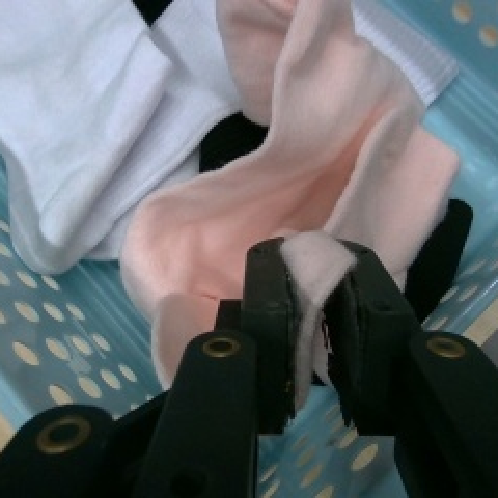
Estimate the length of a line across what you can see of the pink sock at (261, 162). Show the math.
Real size ≈ 9.7 cm
Opposite edges: (134, 218), (415, 96)
Apparent size = √((415 − 134)² + (218 − 96)²) = 306 px
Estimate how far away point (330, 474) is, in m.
0.119
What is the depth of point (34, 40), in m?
0.197
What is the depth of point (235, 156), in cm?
17.0
